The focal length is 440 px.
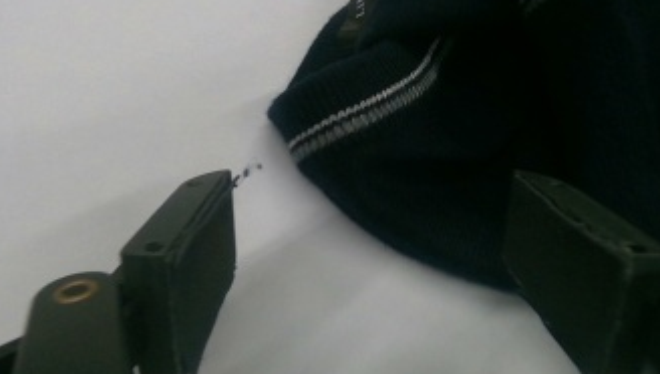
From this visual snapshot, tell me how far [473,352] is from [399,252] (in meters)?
0.035

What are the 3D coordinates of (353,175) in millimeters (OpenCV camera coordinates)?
(7, -4, 141)

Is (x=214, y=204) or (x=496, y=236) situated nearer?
(x=214, y=204)

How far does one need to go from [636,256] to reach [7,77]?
0.181m

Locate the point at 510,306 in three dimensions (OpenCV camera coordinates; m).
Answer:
(0.056, 0.037, 0.138)

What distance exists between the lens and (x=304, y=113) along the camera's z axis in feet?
0.461

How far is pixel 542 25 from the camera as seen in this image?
0.404 feet

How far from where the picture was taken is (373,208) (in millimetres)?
139

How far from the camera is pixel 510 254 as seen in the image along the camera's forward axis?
9.9 cm

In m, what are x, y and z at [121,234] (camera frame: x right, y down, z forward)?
(-0.060, 0.014, 0.124)

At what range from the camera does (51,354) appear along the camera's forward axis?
0.173ft

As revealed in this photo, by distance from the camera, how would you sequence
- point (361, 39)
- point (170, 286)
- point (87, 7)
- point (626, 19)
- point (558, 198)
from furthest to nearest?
point (87, 7) > point (361, 39) > point (626, 19) > point (558, 198) > point (170, 286)

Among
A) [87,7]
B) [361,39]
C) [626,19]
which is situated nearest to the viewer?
[626,19]

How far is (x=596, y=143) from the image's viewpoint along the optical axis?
0.128 m

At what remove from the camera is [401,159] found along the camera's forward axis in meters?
0.141

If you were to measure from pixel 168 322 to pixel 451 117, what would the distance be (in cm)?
10.9

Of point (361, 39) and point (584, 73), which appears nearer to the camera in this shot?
point (584, 73)

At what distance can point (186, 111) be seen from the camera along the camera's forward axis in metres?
0.152

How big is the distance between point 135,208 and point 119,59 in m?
0.064

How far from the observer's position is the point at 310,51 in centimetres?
17.4

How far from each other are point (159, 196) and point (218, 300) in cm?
5.7

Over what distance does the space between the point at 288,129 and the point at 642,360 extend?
0.107m

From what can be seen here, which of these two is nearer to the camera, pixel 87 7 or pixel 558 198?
pixel 558 198
